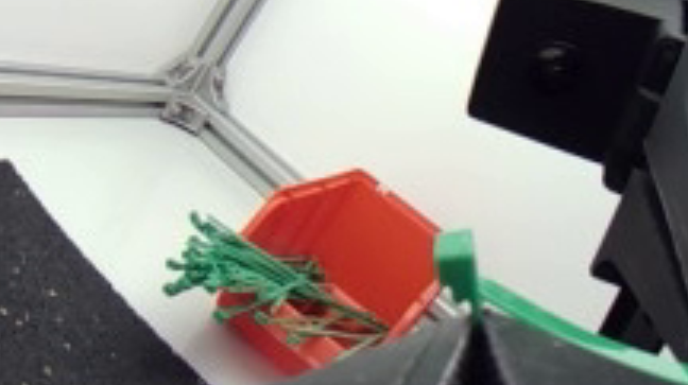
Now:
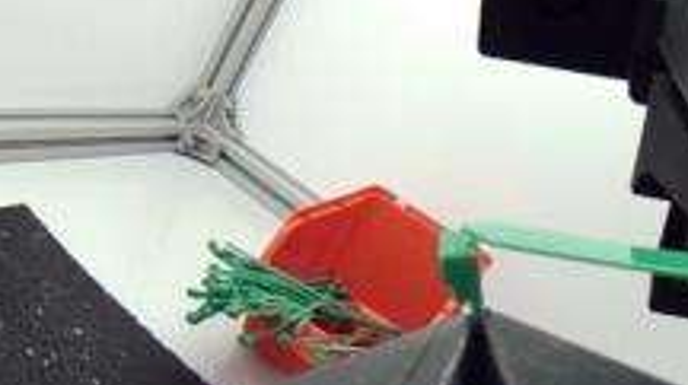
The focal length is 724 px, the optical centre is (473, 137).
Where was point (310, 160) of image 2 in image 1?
[295, 139]
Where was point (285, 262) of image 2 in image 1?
[264, 239]
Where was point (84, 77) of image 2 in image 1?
[76, 37]
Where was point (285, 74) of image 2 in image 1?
[277, 50]
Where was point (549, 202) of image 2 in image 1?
[530, 200]
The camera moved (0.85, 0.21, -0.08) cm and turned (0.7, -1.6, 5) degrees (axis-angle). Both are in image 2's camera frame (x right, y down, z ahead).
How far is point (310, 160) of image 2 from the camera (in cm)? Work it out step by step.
Match in image 1: (295, 139)
Lens distortion: small
With the camera's turn undone = (295, 139) rotated by (-0.7, 1.6, -5) degrees = (317, 162)
Disparity in x = 317 - 310 = 7 px, too small to triangulate
Estimated depth ≈ 86.7 cm
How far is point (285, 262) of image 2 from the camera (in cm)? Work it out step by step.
Match in image 1: (264, 239)
Lens distortion: too large to triangulate
Estimated depth ≈ 56.5 cm
